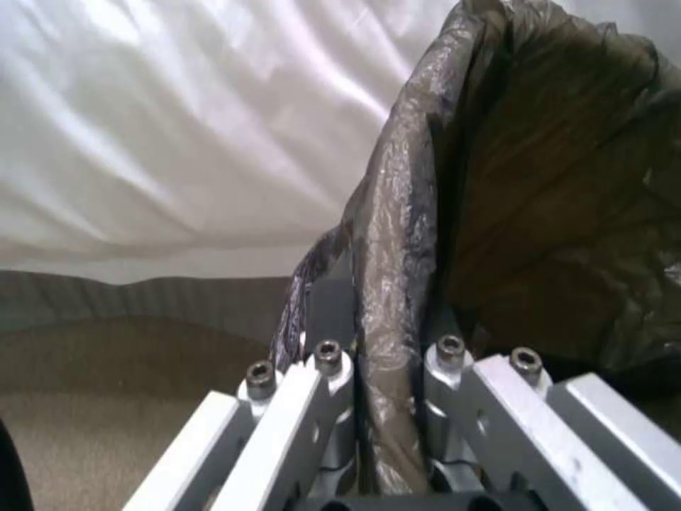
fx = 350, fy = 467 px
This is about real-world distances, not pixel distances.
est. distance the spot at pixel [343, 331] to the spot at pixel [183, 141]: 230 mm.
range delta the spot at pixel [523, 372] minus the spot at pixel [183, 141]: -188 mm.
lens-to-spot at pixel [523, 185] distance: 184 mm.
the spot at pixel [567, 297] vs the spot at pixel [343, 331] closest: The spot at pixel [343, 331].
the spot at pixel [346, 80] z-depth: 269 mm.
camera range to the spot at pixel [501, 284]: 219 mm.
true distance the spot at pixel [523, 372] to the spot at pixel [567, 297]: 158 mm.
